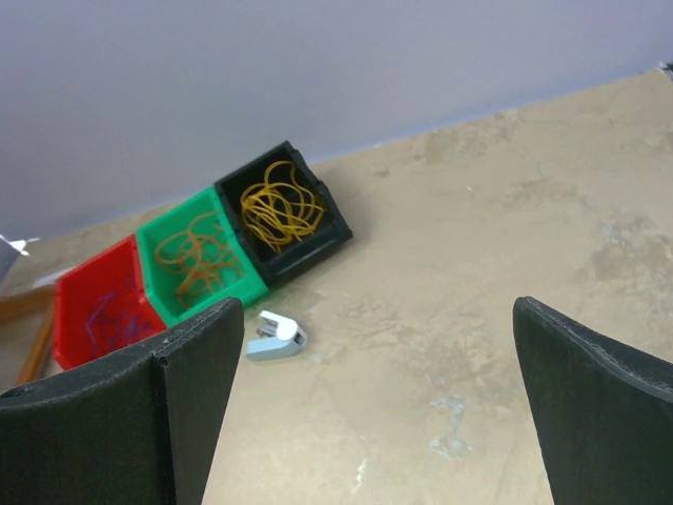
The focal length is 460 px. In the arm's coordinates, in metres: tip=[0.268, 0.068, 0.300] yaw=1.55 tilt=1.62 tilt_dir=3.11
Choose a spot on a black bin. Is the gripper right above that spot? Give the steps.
Black bin: at (282, 265)
Where the gripper would land: below the image
Offset right in the image: about -0.205 m
Offset up in the image: about 0.270 m
Image right, in the arm's axes = (cos(yaw), sin(yaw)) = (cos(1.55), sin(1.55)) = (0.021, 1.000)
Image up, in the arm's axes = (-sin(yaw), cos(yaw)) = (-1.000, 0.021)
Move = offset right * image right + offset up * image up = -0.205 * (0.021, 1.000) + 0.270 * (-1.000, 0.021) = (-0.274, -0.199) m
Goal = tip + move = (0.268, 0.068) + (-0.274, -0.199) = (-0.006, -0.131) m
Distance to move = sqrt((-0.274)^2 + (-0.199)^2) = 0.339 m
Lined up (within 0.02 m)? 0.339 >= 0.02, so no
